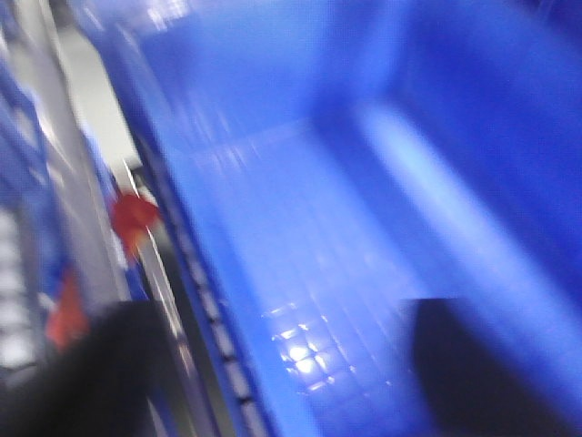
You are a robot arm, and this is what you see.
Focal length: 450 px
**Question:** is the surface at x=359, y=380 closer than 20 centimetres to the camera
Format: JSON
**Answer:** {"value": false}

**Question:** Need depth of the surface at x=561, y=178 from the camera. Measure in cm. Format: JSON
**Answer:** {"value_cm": 38.5}

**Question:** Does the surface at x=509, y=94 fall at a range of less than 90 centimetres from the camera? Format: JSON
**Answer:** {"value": true}

